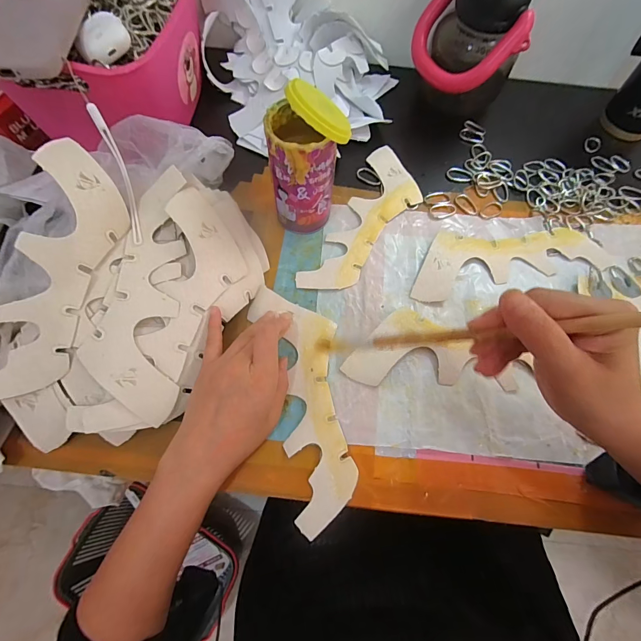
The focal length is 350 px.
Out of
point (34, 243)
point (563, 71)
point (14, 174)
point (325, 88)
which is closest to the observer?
point (34, 243)

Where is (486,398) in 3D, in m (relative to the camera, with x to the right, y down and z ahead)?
(0.159, 0.075, 0.331)

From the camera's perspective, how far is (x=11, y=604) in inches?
33.85

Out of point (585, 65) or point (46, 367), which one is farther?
point (585, 65)

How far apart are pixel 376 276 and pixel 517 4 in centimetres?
33.0

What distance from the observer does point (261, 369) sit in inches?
11.16

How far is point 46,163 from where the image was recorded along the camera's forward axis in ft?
0.947

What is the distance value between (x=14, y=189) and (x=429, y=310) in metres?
0.455

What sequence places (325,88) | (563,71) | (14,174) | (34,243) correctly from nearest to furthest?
(34,243), (14,174), (325,88), (563,71)

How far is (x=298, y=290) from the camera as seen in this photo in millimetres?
375

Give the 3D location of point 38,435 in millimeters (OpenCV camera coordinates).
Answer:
(-245, 100, 300)

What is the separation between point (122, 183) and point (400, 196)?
0.987 ft

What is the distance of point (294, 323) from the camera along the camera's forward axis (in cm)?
35.9

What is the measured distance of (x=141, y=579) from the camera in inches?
10.11

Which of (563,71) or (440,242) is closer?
(440,242)

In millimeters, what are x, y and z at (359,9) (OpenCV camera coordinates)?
(56, -444, 494)

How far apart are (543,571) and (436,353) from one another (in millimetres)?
358

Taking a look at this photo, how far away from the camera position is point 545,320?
20.0cm

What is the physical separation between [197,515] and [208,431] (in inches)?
2.52

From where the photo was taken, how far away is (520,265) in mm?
392

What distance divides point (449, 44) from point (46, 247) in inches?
19.88

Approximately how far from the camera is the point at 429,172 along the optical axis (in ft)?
1.790

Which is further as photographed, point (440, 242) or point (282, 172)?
point (440, 242)
